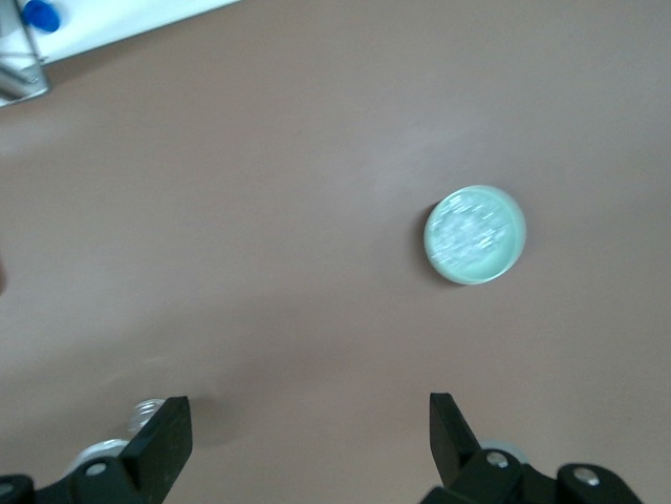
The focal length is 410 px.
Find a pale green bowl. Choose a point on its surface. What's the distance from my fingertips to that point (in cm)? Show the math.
Where the fingertips would meet: pixel (311, 401), depth ~ 16.4 cm
Pale green bowl: pixel (493, 263), depth ~ 59.2 cm
Forward = object depth - fingertip depth = 59.2 - 16.4 = 42.8 cm
Right of the fingertips ~ 23.8 cm
Down from the fingertips ~ -4.6 cm
Total distance = sqrt(forward**2 + right**2 + down**2) = sqrt(42.8**2 + 23.8**2 + (-4.6)**2) = 49.2 cm
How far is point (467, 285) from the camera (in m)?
0.622
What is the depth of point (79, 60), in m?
0.593
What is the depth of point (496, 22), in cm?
60.0
